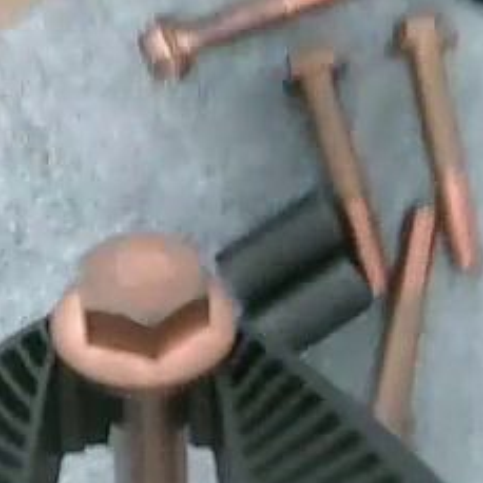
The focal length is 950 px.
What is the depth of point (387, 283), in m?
0.273
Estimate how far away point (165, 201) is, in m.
0.286
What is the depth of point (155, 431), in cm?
11.7
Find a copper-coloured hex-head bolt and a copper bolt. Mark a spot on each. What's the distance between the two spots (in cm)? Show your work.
Copper-coloured hex-head bolt: at (313, 68), depth ≈ 27.9 cm
Copper bolt: at (171, 39), depth ≈ 28.0 cm
Offset in the image plane ≈ 4.2 cm
Depth offset = 28.0 - 27.9 = 0.1 cm
Distance = √(offset in the image plane² + depth offset²) = √(4.2² + 0.1²) = 4.2 cm
